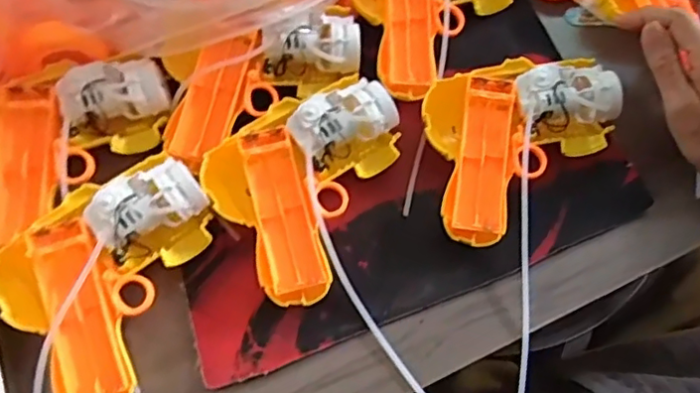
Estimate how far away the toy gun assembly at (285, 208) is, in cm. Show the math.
Opposite edges: (215, 211), (395, 104)
Real size ≈ 14.2 cm
Apparent size = sqrt((395 - 215)^2 + (211 - 104)^2) = 209 px
Focal length ≈ 600 px
Depth = focal length * real size / apparent size = 600 * 14.2 / 209 = 40.8 cm
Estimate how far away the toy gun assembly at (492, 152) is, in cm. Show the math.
Opposite edges: (421, 111), (621, 111)
Real size ≈ 14.1 cm
Apparent size = 621 - 421 = 200 px
Depth = focal length * real size / apparent size = 600 * 14.1 / 200 = 42.3 cm
